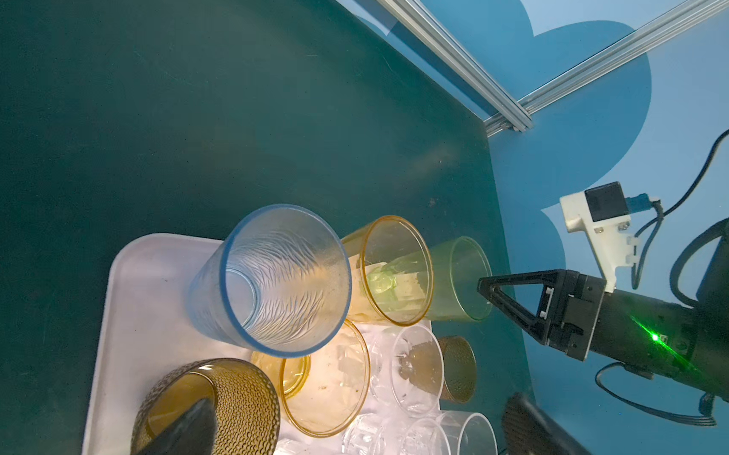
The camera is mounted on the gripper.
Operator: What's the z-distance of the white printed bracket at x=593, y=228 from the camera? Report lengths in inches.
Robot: 10.0 inches
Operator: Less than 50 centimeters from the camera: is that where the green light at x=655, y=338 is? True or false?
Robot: true
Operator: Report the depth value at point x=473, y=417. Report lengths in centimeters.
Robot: 32.5 centimeters
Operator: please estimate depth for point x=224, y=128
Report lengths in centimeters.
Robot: 30.6 centimeters
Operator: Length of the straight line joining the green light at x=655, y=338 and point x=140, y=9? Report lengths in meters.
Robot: 0.523 meters
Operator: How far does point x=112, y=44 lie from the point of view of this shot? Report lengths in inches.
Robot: 10.1 inches
